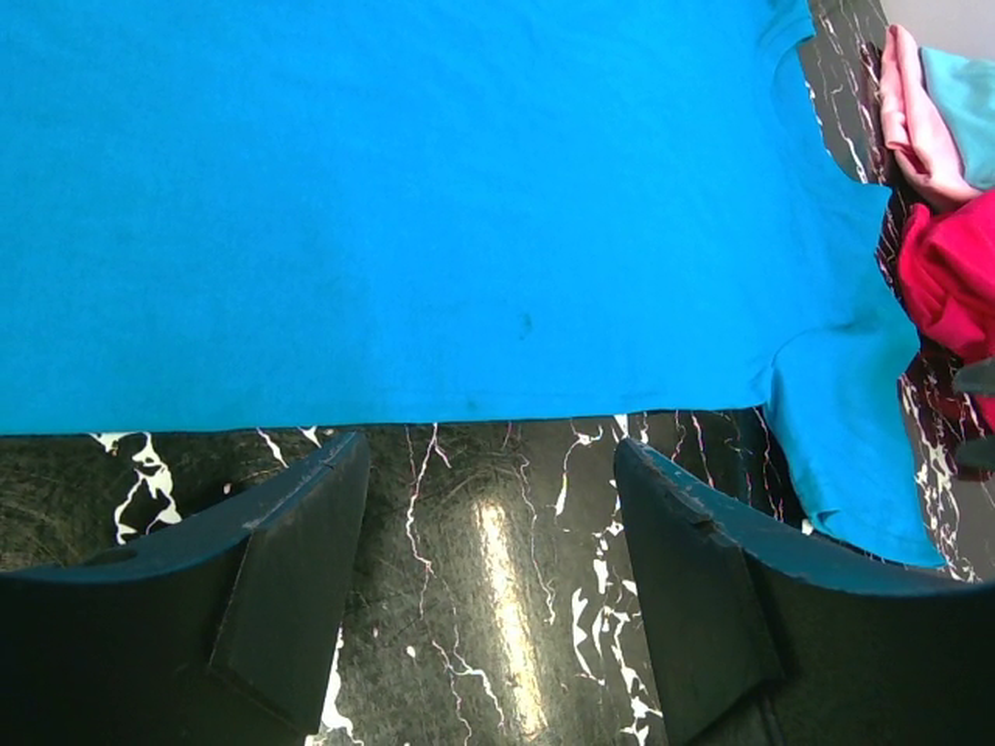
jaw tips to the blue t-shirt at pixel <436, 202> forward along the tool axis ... 6.0in.
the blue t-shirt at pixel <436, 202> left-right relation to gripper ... Left.
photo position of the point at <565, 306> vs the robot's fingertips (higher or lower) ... Higher.
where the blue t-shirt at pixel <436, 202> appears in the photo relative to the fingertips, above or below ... Above.
